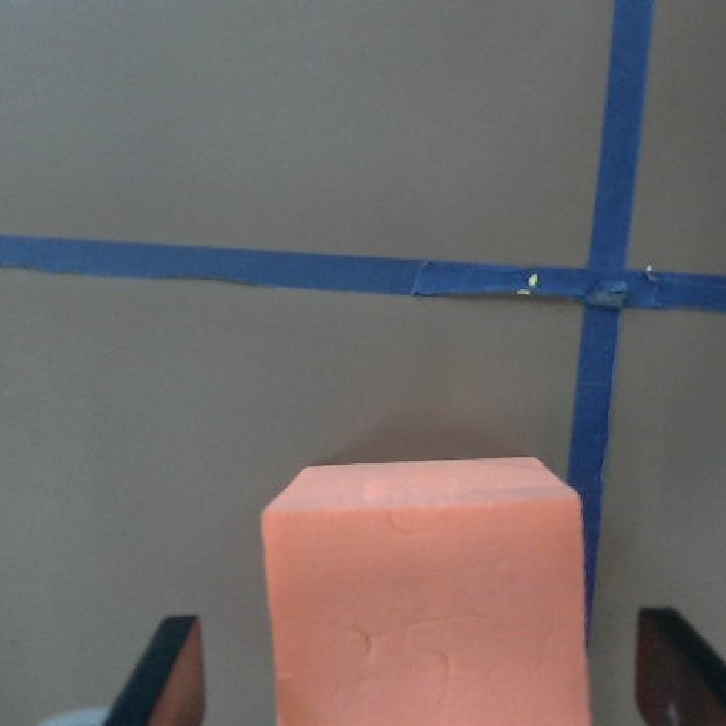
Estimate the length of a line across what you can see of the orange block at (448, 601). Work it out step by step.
Real size ~ 5.8 cm
Edges: (271, 609), (581, 596)
Size in the image = sqrt((581 - 271)**2 + (609 - 596)**2) = 310 px
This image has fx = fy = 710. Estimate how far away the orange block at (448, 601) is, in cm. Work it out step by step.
Distance = focal length * real size / size in the image = 710 * 5.8 / 310 = 13.3 cm
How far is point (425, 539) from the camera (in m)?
0.13
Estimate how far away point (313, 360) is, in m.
0.20
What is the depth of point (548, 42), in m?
0.19
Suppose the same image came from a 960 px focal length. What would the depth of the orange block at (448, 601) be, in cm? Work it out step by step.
Distance = focal length * real size / size in the image = 960 * 5.8 / 310 = 18.0 cm
